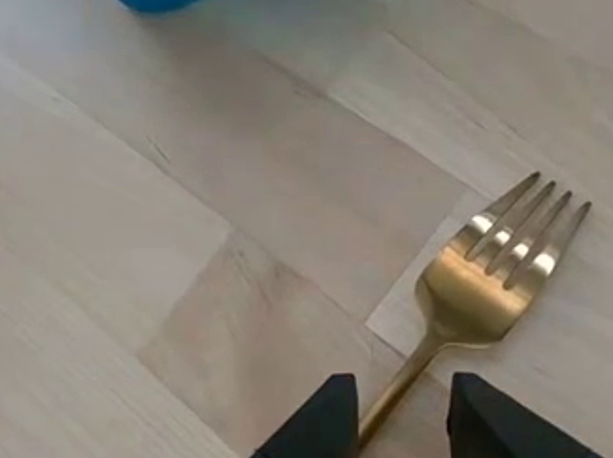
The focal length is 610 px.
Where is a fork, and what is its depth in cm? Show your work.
Pixel: (487, 274)
Edge pixels: (418, 278), (495, 342)
Size in the image = √((495 - 418)² + (342 - 278)²) = 100 px
Physical size ≈ 2.4 cm
Distance from the camera = focal length × physical size / size in the image = 610 × 2.4 / 100 = 14.6 cm
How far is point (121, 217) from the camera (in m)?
0.189
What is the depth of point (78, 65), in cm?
20.7
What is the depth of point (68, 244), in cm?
19.1
